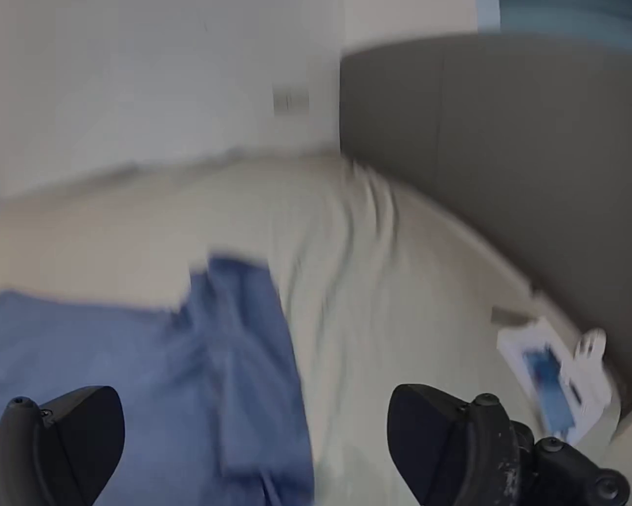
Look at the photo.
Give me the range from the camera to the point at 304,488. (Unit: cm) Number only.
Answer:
20.3
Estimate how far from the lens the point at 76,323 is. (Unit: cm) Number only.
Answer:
32.2
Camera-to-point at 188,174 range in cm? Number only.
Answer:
99.6
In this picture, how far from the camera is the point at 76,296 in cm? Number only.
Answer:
37.4
